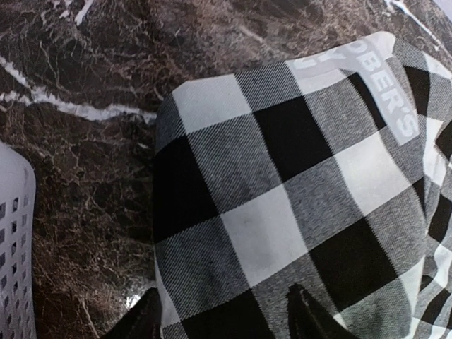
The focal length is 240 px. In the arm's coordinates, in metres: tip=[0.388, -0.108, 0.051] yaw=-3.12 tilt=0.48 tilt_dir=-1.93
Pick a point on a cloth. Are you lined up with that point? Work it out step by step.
Cloth: at (304, 178)
Spot straight below the gripper: (223, 293)
Offset right in the picture ≈ 0.045 m
Offset up in the picture ≈ 0.050 m
Picture right, in the arm's axes = (cos(yaw), sin(yaw)) = (cos(-3.12), sin(-3.12)) = (-1.000, -0.022)
Picture up, in the arm's axes = (-sin(yaw), cos(yaw)) = (0.022, -1.000)
Move = offset right × picture right + offset up × picture up = 0.045 × (-1.000, -0.022) + 0.050 × (0.022, -1.000) = (-0.044, -0.051) m
New position = tip + move = (0.388, -0.108) + (-0.044, -0.051) = (0.344, -0.159) m
Distance to move = √((-0.044)² + (-0.051)²) = 0.067 m
Lined up (within 0.02 m)? 0.067 ≥ 0.02, so no
